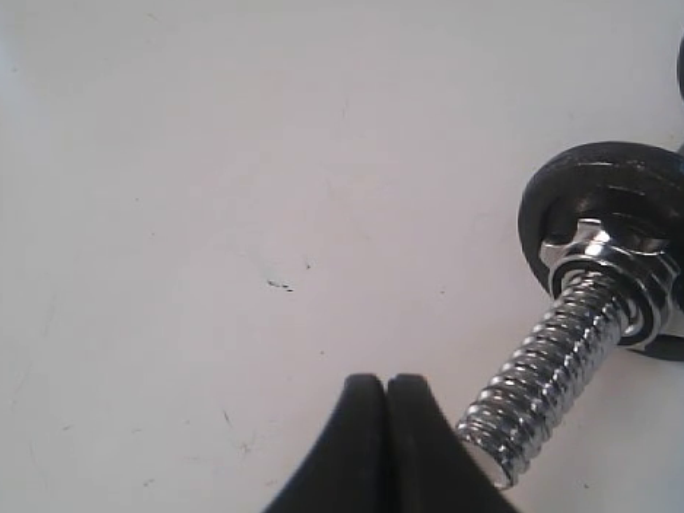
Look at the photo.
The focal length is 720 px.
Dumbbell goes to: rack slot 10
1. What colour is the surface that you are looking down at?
Off-white
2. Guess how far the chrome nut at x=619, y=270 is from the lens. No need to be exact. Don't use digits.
Twenty-three centimetres
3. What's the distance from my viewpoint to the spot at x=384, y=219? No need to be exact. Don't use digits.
Thirty-five centimetres
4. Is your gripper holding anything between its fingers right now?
No, my gripper's fingers are empty.
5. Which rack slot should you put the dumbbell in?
Slot 10
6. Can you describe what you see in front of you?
I see a pale surface with a few dark scuff marks on it. On the right is part of a dumbbell, with a shiny threaded bar, a metal nut and a black weight plate. My dark gripper fingers show at the bottom of the view.
